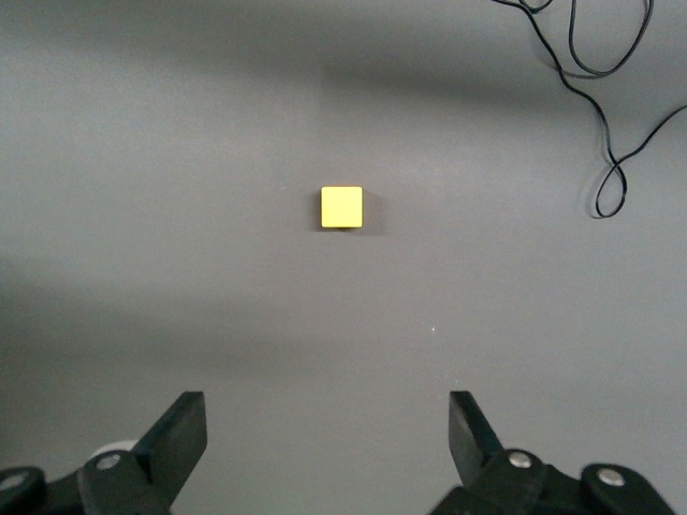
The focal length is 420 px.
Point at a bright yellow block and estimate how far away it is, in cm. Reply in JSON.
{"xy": [341, 201], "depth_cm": 51.9}
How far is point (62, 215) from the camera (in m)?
0.57
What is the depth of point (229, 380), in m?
0.60
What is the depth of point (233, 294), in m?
0.59
